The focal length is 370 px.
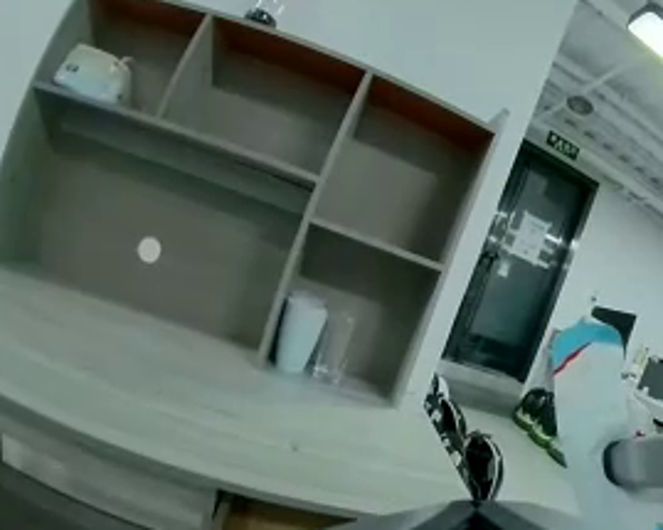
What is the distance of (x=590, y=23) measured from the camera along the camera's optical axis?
1874 millimetres

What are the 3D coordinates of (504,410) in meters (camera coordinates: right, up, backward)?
(1.625, -1.431, -3.176)

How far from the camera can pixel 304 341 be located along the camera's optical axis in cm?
70.0

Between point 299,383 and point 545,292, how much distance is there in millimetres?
3675

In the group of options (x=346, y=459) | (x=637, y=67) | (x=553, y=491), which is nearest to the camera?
(x=346, y=459)

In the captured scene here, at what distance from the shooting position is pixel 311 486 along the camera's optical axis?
1.188 feet

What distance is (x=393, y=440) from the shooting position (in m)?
0.520

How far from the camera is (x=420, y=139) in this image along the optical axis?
0.766m

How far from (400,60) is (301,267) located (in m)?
0.481

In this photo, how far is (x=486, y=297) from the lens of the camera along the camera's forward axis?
11.648 ft

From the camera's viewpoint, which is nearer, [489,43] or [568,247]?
[489,43]

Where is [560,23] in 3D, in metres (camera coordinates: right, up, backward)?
(0.514, 0.643, -0.753)

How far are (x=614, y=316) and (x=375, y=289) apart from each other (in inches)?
117.69

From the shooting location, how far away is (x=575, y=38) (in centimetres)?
207.8

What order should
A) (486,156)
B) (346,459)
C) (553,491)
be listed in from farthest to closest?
(553,491)
(486,156)
(346,459)

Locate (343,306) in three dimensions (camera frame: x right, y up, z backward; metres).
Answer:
(0.023, -0.085, -0.782)

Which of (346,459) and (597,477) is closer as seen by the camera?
(597,477)

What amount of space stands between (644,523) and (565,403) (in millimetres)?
81

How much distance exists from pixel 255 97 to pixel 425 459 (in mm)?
741

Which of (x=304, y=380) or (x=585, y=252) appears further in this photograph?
(x=585, y=252)

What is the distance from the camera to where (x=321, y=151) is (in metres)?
0.770

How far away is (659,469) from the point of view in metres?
0.111

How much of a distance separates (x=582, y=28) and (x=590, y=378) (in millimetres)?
2861
